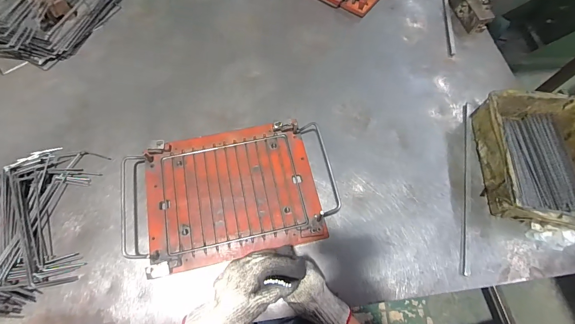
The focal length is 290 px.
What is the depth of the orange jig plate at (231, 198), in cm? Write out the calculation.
Endpoints: (121, 217), (332, 167)
Actual size ≈ 40.0 cm
Size in pixels = √((332 - 121)² + (217 - 167)²) = 217 px
Distance from the camera = focal length · actual size / size in pixels = 290 · 40.0 / 217 = 53.5 cm
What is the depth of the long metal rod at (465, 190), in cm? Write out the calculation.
Endpoints: (466, 102), (464, 276)
Actual size ≈ 33.7 cm
Size in pixels = √((466 - 464)² + (276 - 102)²) = 174 px
Distance from the camera = focal length · actual size / size in pixels = 290 · 33.7 / 174 = 56.2 cm
